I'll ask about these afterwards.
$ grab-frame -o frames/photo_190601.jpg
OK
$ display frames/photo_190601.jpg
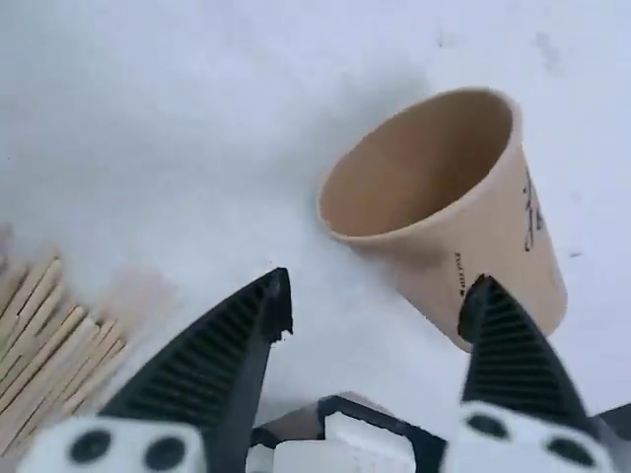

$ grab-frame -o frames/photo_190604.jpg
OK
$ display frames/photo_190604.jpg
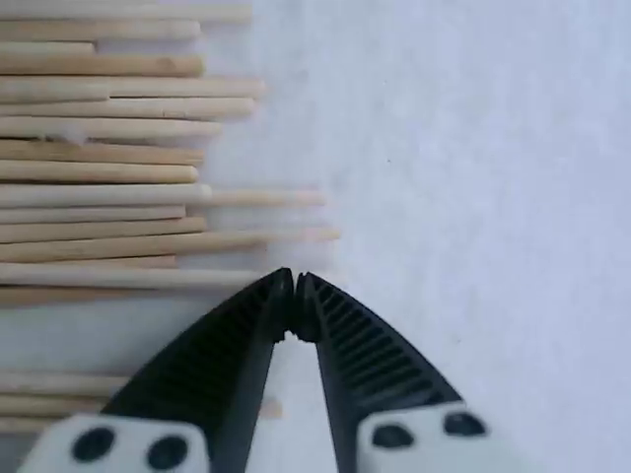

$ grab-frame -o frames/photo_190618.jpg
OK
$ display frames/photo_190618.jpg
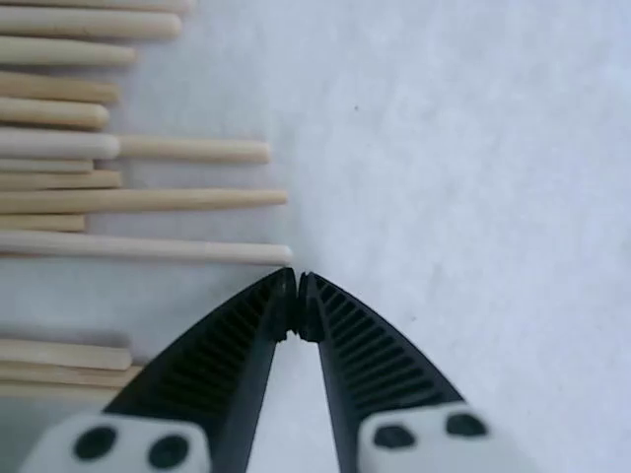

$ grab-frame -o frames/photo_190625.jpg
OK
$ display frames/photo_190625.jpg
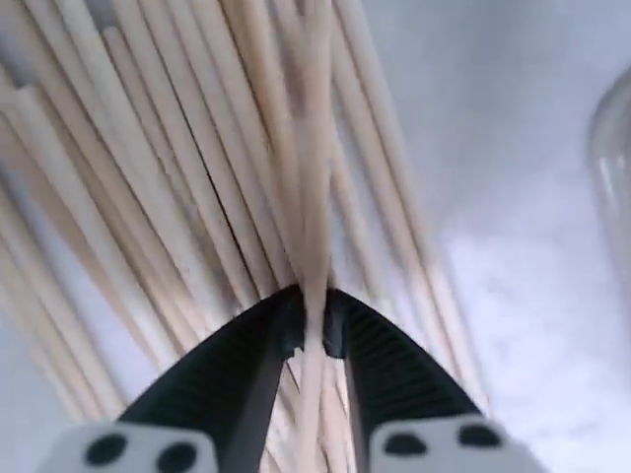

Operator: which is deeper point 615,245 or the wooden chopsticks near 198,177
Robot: Point 615,245.
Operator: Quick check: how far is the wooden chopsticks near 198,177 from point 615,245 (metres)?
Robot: 0.138 m.
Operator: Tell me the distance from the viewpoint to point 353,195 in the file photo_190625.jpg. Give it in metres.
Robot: 0.137 m.
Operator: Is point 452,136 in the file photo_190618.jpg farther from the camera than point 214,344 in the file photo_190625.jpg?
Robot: Yes.
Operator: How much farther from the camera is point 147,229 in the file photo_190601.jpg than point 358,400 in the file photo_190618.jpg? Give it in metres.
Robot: 0.127 m.
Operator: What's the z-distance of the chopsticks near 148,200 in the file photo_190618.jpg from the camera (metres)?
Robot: 0.118 m.
